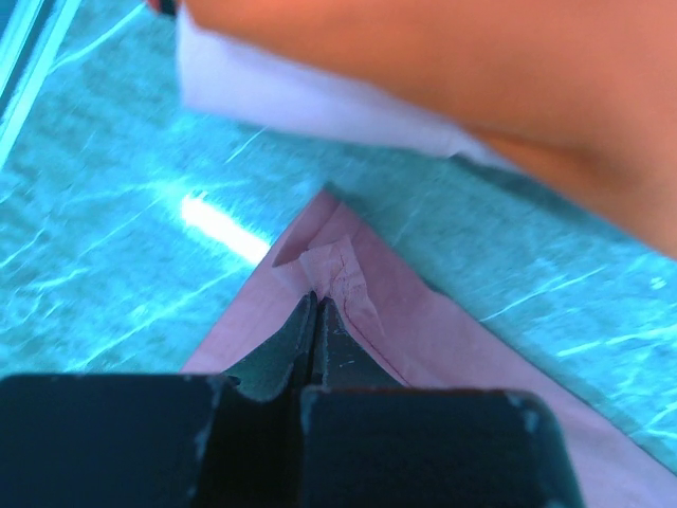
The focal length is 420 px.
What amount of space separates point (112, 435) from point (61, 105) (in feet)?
0.734

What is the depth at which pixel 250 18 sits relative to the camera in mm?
92

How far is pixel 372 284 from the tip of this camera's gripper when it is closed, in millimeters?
80

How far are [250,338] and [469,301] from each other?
12.6cm

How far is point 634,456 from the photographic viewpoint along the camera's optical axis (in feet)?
0.866

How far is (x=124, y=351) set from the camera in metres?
0.240

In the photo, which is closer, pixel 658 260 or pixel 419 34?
pixel 419 34

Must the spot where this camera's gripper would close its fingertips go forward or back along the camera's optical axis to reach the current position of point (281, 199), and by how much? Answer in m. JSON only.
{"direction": "forward", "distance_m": 0.066}

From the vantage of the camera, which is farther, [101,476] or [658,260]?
[658,260]

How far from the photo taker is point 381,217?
0.717ft

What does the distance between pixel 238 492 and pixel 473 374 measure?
221 mm

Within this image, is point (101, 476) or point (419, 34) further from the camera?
point (419, 34)

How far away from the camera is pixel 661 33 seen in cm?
9.5

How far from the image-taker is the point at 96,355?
0.240 meters

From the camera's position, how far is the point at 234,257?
0.734 ft

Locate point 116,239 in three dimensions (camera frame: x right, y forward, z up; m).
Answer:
(-0.118, 0.220, 0.009)

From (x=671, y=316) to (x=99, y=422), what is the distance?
297 millimetres

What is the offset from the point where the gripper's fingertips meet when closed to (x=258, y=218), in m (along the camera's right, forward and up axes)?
(-0.035, 0.068, 0.038)

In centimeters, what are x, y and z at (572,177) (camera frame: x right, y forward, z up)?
(7.3, 12.8, 2.5)

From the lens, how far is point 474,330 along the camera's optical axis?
0.236 meters

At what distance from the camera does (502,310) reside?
235 millimetres

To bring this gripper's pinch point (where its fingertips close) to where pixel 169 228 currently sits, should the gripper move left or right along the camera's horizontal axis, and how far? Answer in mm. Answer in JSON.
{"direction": "left", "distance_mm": 83}

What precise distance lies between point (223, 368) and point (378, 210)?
12.8cm

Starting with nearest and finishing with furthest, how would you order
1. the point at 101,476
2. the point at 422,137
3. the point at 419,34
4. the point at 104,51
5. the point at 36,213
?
the point at 101,476 < the point at 419,34 < the point at 422,137 < the point at 104,51 < the point at 36,213

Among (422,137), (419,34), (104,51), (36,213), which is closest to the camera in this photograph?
(419,34)

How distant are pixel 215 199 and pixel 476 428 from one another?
7.95 inches

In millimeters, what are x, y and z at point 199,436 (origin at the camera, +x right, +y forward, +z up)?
(-11, 32, -14)
